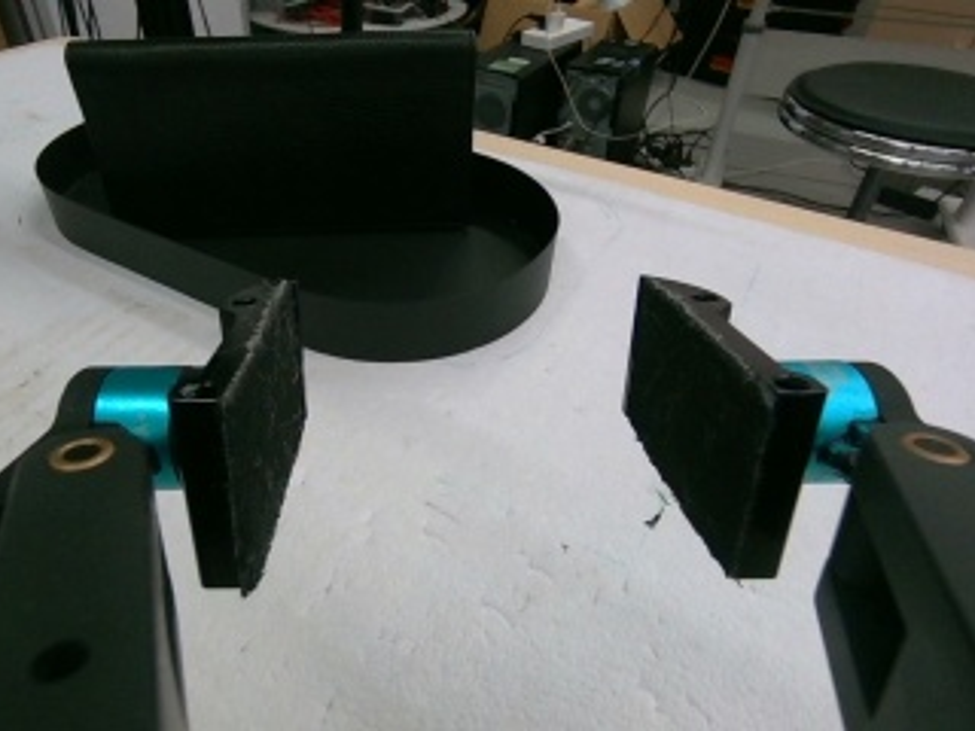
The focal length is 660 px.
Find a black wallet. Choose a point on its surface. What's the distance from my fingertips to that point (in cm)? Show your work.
Where the fingertips would meet: pixel (466, 403), depth ≈ 11.2 cm
Black wallet: pixel (263, 135), depth ≈ 32.0 cm
Forward = object depth - fingertip depth = 32.0 - 11.2 = 20.8 cm
Right of the fingertips ≈ -8.1 cm
Down from the fingertips ≈ -11.7 cm
Straight-line distance = √(forward² + right² + down²) = √(20.8² + (-8.1)² + (-11.7)²) = 25.2 cm
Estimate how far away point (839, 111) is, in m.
0.85
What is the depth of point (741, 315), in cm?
30.0
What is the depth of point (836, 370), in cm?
8.5
